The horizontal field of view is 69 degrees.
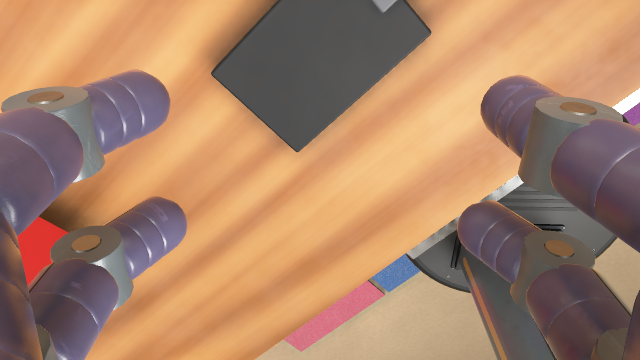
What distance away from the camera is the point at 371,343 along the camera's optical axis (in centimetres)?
173.4

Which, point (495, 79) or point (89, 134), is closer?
point (89, 134)

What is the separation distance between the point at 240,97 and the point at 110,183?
136 mm

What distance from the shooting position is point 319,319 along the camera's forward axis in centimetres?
164.6

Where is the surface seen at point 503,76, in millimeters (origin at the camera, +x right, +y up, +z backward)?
(126, 71, -322)

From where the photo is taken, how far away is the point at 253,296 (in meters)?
0.42

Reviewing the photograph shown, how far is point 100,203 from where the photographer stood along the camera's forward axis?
37.5cm

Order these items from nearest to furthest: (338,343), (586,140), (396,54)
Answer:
(586,140), (396,54), (338,343)

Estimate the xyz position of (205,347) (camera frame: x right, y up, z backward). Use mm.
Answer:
(-111, -162, -455)

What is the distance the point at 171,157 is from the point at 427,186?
0.646ft

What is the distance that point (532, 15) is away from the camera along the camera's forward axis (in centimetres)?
30.2

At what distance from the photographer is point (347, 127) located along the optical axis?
341 mm

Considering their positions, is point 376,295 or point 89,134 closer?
point 89,134

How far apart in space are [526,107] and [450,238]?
1.10 meters

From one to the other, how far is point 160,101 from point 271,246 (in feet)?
0.89

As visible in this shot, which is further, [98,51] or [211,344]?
[211,344]

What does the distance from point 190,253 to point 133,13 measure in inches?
7.68

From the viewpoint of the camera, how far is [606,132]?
0.10 metres

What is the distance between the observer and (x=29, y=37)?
311 mm

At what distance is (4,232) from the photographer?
0.08 metres

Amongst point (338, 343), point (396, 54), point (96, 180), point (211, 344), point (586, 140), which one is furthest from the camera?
point (338, 343)

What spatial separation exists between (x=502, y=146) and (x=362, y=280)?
0.16 meters

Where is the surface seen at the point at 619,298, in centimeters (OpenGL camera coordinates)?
(7.7, -3.1, -12.1)
